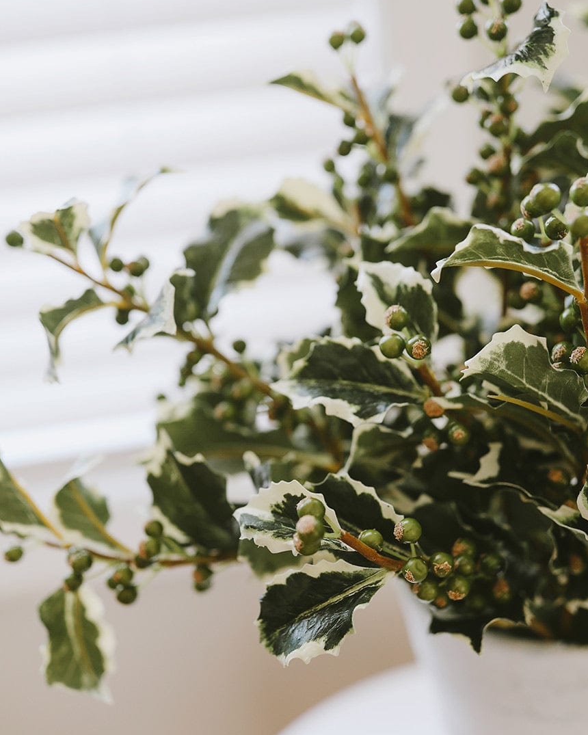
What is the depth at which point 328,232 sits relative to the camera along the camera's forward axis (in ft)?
1.79

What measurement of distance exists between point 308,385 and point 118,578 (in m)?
0.15

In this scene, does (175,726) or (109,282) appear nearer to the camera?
(109,282)

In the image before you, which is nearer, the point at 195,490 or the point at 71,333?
the point at 195,490

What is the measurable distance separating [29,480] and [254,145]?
16.9 inches

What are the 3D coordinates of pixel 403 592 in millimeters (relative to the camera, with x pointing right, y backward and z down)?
(65, -477, 133)

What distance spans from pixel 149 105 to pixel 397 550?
1.98 feet

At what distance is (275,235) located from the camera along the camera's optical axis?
0.52 metres

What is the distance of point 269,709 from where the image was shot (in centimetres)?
90

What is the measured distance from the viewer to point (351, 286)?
44 cm

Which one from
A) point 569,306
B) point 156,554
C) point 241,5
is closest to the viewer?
point 569,306

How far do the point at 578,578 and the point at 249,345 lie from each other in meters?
0.56

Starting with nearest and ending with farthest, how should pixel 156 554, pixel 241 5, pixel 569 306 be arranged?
pixel 569 306
pixel 156 554
pixel 241 5

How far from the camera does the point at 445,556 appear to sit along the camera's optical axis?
1.12 feet

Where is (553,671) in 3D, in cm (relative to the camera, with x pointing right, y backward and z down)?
(14, -44, 16)

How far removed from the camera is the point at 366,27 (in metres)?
0.83

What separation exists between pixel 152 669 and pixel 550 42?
76 centimetres

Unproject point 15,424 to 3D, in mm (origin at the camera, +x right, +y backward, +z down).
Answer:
(-310, -898, 64)

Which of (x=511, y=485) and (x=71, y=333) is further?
(x=71, y=333)

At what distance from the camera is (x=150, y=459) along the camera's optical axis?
48 cm

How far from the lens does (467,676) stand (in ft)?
1.51

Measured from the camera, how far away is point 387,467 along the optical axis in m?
0.44

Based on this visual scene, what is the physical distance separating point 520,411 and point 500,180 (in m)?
0.14
